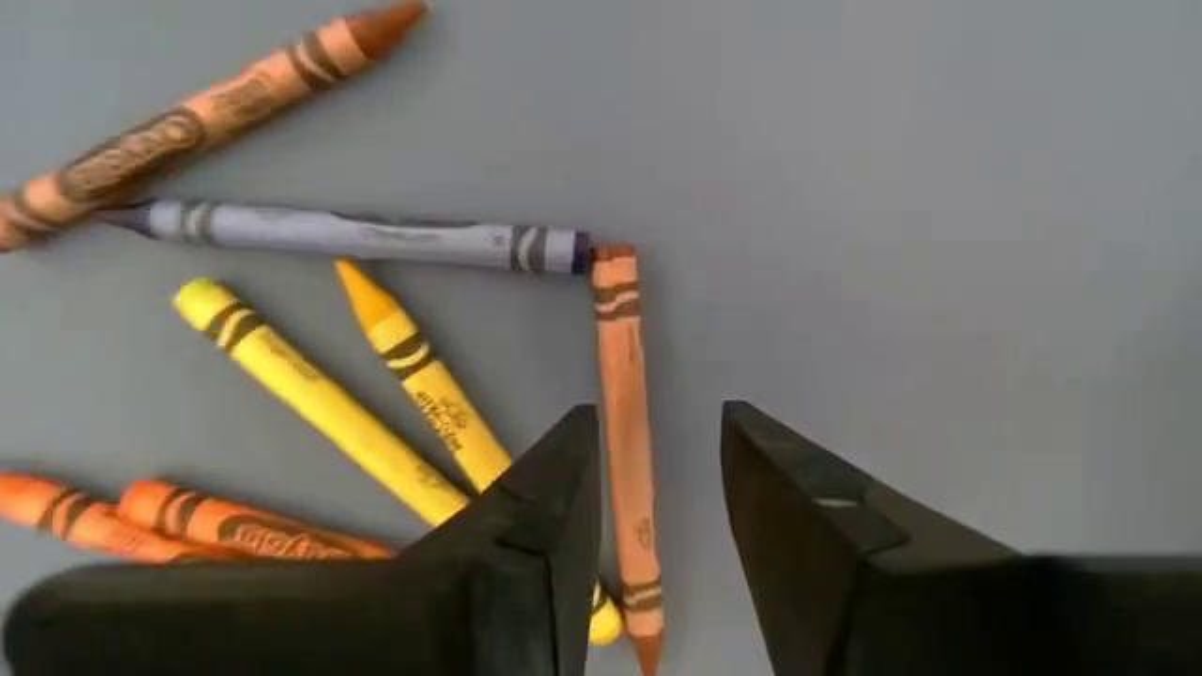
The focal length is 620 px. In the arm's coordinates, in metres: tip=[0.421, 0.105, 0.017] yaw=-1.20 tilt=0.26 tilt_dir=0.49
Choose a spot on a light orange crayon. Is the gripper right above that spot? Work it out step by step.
Light orange crayon: at (620, 395)
Spot straight below the gripper: (657, 436)
Error right in the picture: about -0.008 m
Error up in the picture: about 0.008 m
Picture right, in the arm's axes = (cos(yaw), sin(yaw)) = (cos(-1.20), sin(-1.20)) = (0.362, -0.932)
Picture up, in the arm's axes = (-sin(yaw), cos(yaw)) = (0.932, 0.362)
Move = error right * picture right + error up * picture up = -0.008 * (0.362, -0.932) + 0.008 * (0.932, 0.362) = (0.005, 0.010) m
Target = tip + move = (0.421, 0.105) + (0.005, 0.010) = (0.426, 0.115) m
Distance to move = sqrt(0.005^2 + 0.010^2) = 0.011 m
Lined up (within 0.02 m)? 0.011 < 0.02, so yes
